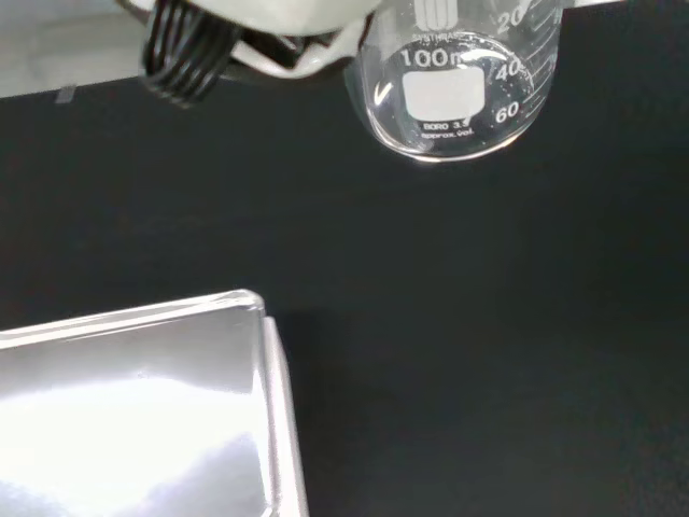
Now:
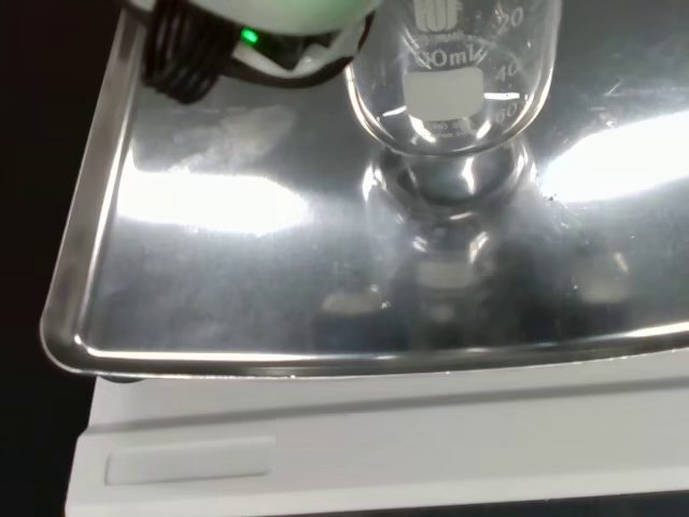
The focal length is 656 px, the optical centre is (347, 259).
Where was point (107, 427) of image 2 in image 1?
out of view
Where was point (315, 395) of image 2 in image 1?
out of view
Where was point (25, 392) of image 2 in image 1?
out of view
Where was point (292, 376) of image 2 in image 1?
out of view
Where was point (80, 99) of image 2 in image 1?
out of view
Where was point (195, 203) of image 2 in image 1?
out of view
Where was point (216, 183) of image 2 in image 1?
out of view
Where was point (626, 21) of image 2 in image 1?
[220, 369]
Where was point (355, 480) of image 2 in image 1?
out of view
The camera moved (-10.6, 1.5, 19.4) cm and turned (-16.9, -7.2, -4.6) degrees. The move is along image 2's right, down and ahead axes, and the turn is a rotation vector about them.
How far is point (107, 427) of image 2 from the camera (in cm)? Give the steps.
In image 1: out of view, so can't triangulate
Estimated depth: about 16.3 cm
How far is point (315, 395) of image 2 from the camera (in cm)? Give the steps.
In image 1: out of view, so can't triangulate
Estimated depth: about 15.9 cm
